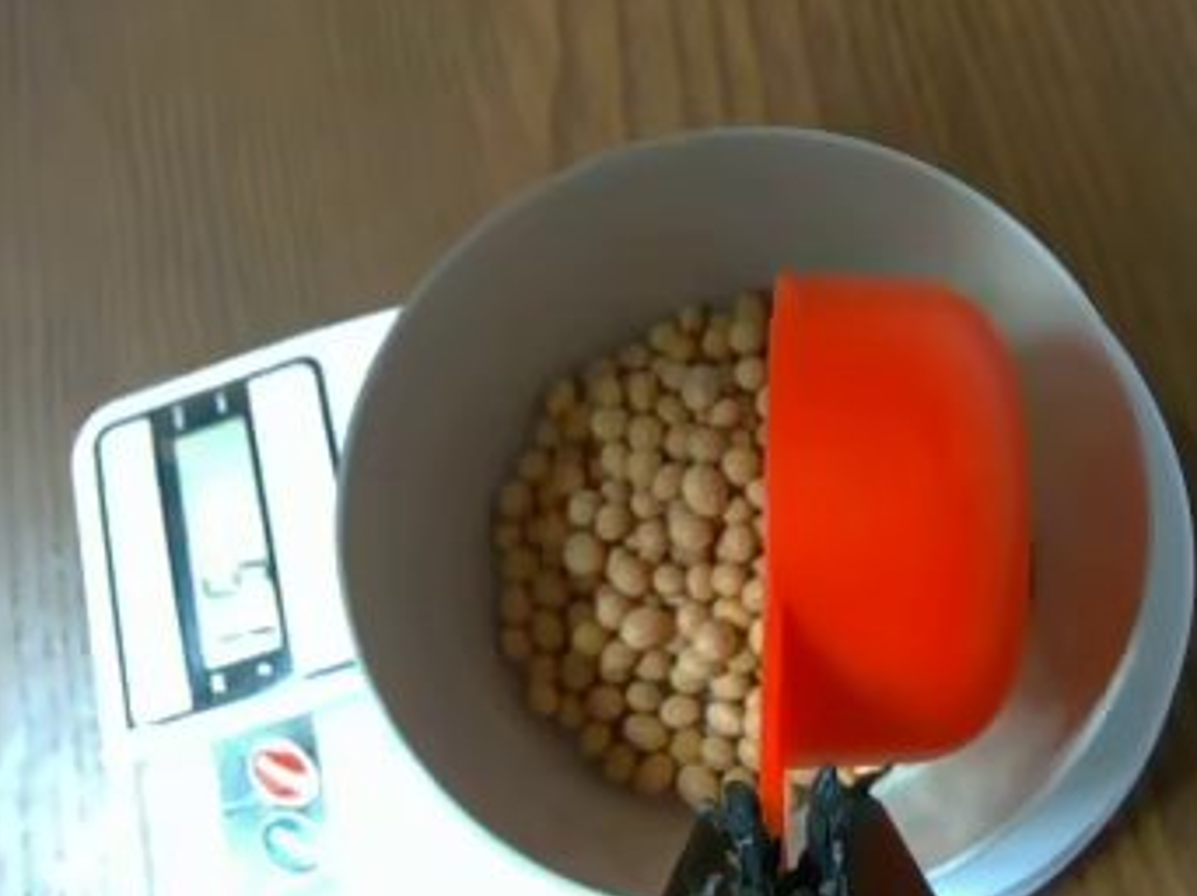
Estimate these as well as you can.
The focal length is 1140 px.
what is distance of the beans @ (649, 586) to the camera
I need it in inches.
Approximately 7.7 in

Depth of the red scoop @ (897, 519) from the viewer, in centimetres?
Approximately 12.1 cm

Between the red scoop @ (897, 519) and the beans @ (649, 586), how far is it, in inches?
Approximately 3.3 in

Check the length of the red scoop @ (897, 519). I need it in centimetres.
Approximately 5.8 cm

